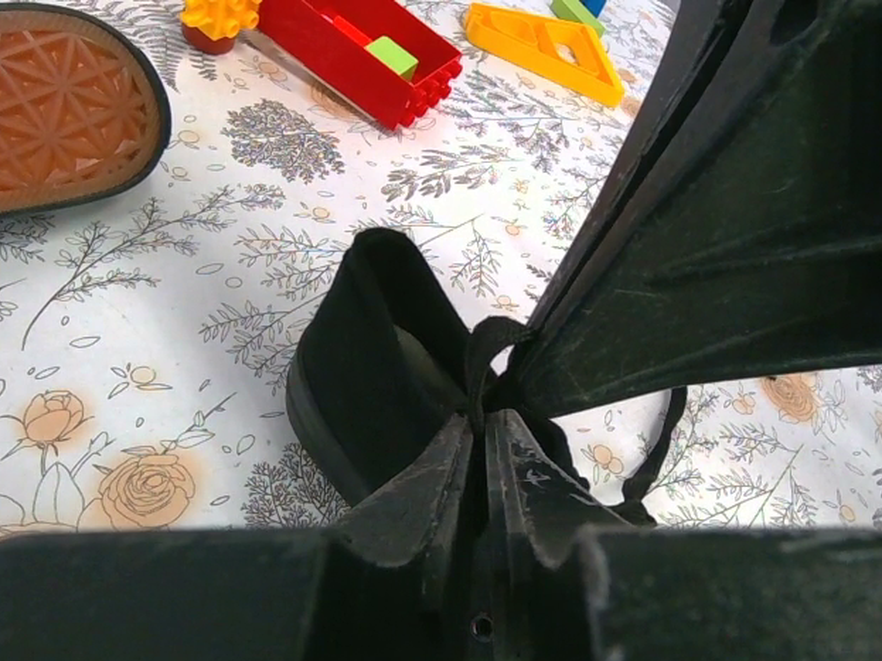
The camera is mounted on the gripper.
[request] To bring the red block @ column 381, row 98 and the gripper together by moving only the gripper, which way should it go in the camera view: right or left?
[reply] Left
[request] A rope from the camera is just long enough to reach the red block @ column 381, row 98. Would it reach the shoe @ column 31, row 116 too?
[reply] Yes
[request] Someone meant to say 'the right one' of the shoe @ column 31, row 116 and the red block @ column 381, row 98, as the camera sees them, but said 'the left one' by mistake. Which did they intend, the shoe @ column 31, row 116 or the red block @ column 381, row 98?
[reply] The red block
[request] If the two were slid sideways, each keeping its distance from the camera, until they overlapped in the picture, which of the red block @ column 381, row 98 or the shoe @ column 31, row 116 would be on top?
[reply] The shoe
